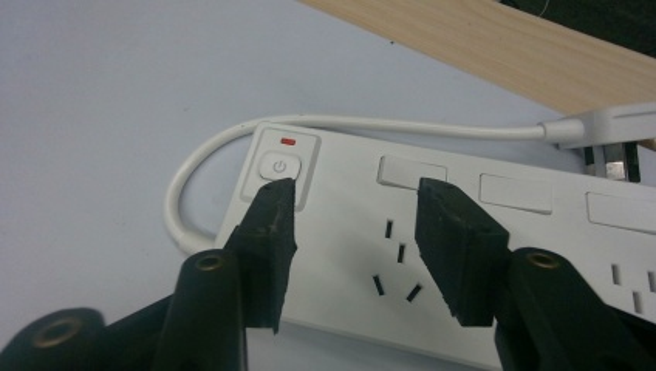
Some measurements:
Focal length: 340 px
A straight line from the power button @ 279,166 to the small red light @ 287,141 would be 1.3 cm long.
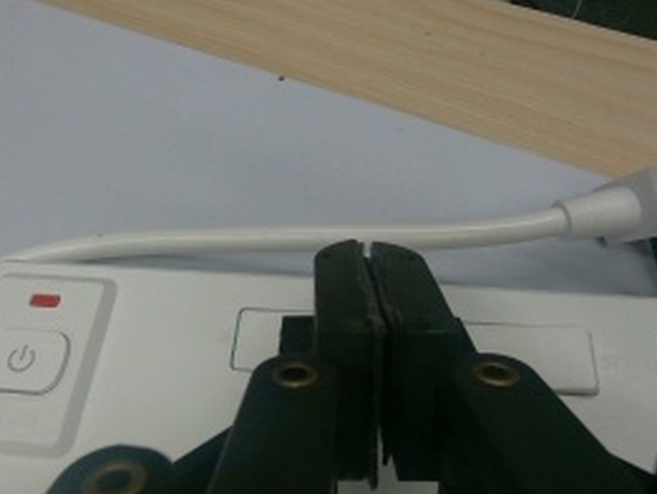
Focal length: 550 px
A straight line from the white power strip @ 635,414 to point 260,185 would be 11.4 cm long.
